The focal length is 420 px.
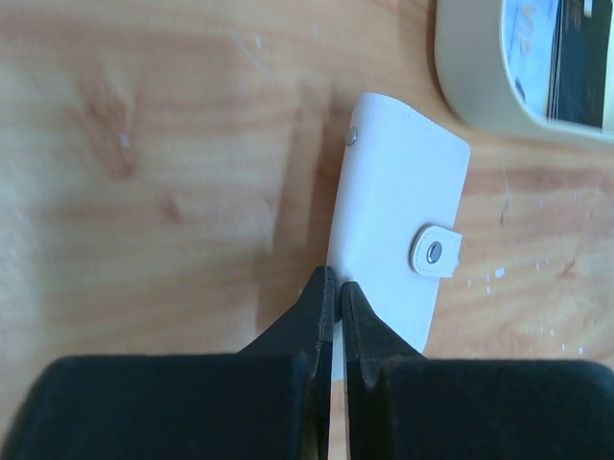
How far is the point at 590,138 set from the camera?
20.2 cm

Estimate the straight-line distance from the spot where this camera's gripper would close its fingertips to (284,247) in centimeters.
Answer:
3.2

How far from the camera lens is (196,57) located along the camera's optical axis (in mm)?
145

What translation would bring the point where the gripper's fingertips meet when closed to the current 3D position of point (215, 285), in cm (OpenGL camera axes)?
(-4.6, 0.0, -0.8)

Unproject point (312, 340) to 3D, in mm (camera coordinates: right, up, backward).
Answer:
(1, -23, -87)

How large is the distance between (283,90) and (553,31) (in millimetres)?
166

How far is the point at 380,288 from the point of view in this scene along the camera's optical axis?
0.507 ft

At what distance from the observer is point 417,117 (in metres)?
0.147

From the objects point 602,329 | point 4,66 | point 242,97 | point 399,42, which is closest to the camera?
point 4,66

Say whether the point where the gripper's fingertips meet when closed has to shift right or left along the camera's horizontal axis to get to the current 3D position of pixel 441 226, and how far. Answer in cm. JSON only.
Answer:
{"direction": "right", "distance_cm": 4.1}

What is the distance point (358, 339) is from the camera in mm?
87

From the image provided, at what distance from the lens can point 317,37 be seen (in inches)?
6.48

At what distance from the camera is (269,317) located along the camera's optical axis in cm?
16.8

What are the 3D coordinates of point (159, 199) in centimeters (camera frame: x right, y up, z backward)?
(-4.9, 1.0, -14.5)

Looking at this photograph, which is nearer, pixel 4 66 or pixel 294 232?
pixel 4 66

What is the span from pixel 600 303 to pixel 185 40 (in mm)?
330

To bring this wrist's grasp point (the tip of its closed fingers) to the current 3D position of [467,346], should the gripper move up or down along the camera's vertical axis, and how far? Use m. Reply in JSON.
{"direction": "down", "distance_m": 0.047}

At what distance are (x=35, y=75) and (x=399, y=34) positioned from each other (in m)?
0.139

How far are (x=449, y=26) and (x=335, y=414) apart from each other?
0.545 ft

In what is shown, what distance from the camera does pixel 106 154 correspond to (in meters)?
0.136

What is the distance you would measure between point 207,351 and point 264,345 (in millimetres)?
82

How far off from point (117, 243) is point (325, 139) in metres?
0.087

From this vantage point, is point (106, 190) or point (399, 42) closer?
point (106, 190)

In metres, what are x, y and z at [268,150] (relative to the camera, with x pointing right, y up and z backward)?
(-0.014, 0.030, -0.161)

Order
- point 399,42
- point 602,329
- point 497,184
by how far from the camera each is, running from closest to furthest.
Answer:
point 399,42 → point 497,184 → point 602,329

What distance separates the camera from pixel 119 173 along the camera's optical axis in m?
0.138

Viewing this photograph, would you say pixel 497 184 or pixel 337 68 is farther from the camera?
pixel 497 184
